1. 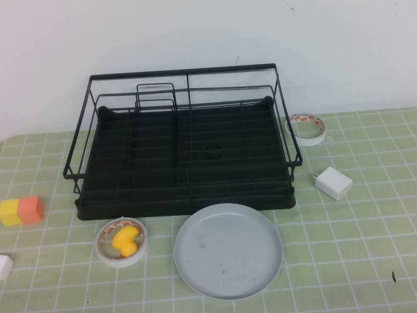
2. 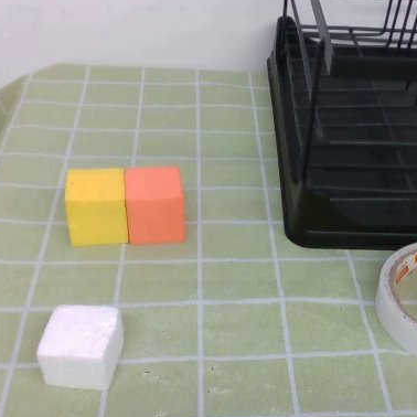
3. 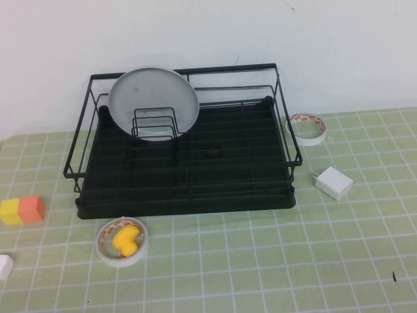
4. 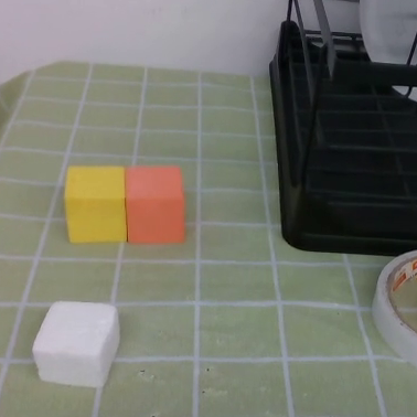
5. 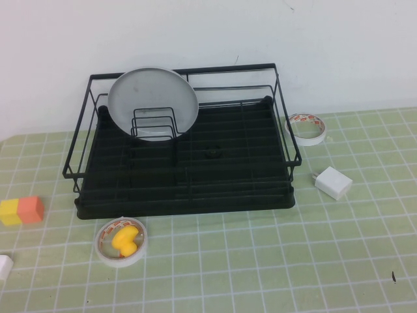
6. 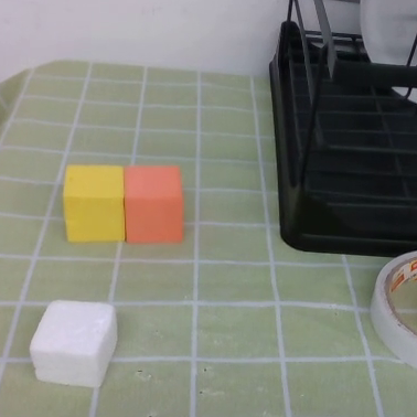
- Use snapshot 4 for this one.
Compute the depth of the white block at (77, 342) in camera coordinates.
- About 34.2 cm
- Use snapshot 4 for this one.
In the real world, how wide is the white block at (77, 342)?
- About 4.4 cm
